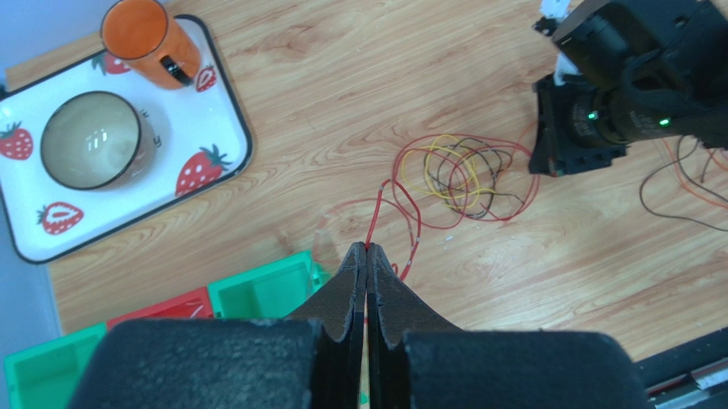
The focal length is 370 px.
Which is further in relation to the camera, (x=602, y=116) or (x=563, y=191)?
(x=563, y=191)

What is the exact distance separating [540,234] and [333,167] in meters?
0.27

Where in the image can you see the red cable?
[376,213]

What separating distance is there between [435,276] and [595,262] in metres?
0.19

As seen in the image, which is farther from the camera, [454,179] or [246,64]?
[246,64]

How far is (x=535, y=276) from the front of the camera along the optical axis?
0.44 metres

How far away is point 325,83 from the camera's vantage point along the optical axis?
510 millimetres

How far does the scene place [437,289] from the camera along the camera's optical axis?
1.482ft

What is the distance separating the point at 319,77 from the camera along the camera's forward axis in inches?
20.18

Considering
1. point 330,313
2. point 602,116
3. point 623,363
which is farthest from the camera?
point 602,116

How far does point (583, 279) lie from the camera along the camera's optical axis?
0.44m

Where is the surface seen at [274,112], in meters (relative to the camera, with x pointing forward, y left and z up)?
(0.510, 0.131, 0.133)

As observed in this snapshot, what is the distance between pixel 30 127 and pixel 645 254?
850 mm

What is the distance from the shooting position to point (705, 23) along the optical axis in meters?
0.23

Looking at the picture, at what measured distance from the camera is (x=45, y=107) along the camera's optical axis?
0.54m

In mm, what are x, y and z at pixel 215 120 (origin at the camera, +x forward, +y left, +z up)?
(511, 213, 122)

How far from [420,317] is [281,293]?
41.4 centimetres

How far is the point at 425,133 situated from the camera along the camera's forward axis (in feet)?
1.59
